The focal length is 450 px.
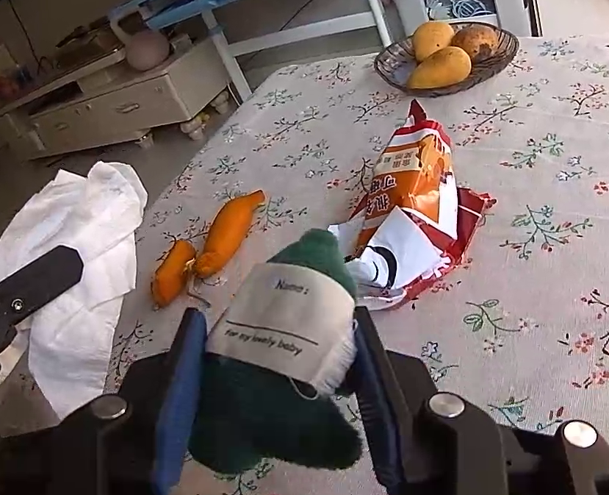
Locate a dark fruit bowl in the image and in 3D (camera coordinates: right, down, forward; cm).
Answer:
[448, 62], at (13.1, -16.2, 36.6)

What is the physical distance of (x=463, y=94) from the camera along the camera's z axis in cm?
37.1

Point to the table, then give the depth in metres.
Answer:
(605, 188), 0.235 metres

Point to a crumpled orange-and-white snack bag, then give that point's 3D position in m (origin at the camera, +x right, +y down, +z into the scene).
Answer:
[412, 196], at (0.057, -0.026, 0.232)

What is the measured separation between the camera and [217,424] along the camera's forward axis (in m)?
0.101

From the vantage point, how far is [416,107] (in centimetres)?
26.4

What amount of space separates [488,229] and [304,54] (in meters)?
1.429

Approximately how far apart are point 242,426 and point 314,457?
0.060 ft

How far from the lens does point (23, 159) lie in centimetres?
235.9

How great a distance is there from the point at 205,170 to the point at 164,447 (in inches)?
15.20

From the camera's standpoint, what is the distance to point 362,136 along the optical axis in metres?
0.380

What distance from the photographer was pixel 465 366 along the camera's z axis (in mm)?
198

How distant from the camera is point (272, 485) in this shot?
185mm

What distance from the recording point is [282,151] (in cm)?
41.1

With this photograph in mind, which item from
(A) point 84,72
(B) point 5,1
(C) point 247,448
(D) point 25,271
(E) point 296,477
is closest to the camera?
(C) point 247,448

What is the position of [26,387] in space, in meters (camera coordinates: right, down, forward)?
(-0.208, 0.111, 0.285)

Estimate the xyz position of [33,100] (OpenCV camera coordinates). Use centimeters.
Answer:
(-144.3, -76.5, 200.5)

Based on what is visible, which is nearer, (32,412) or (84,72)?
(32,412)

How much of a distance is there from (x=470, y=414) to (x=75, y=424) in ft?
0.231
